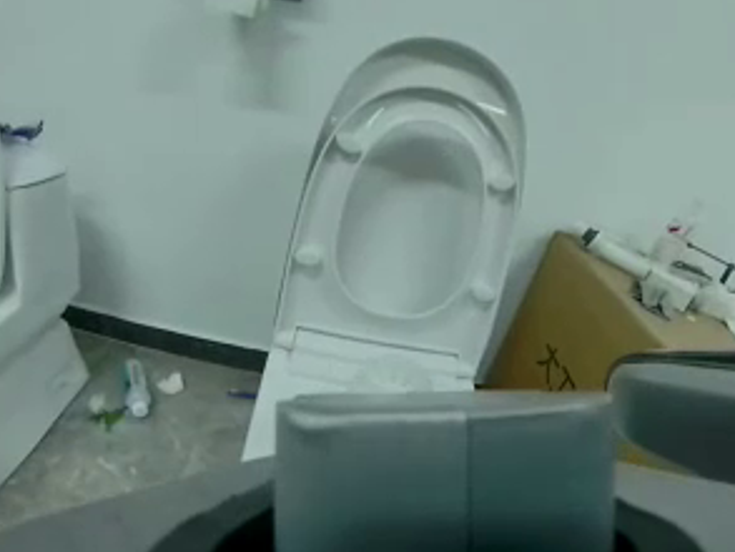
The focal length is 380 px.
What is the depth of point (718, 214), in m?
0.95
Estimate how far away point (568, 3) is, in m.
0.71
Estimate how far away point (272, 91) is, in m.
0.77
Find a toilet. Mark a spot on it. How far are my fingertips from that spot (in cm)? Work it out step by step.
Where the fingertips would meet: pixel (435, 433), depth ≈ 11.0 cm
Toilet: pixel (405, 209), depth ≈ 66.2 cm
Forward = object depth - fingertip depth = 66.2 - 11.0 = 55.2 cm
Right of the fingertips ≈ -1.5 cm
Down from the fingertips ≈ -14.2 cm
Straight-line distance = √(forward² + right² + down²) = √(55.2² + (-1.5)² + (-14.2)²) = 57.0 cm
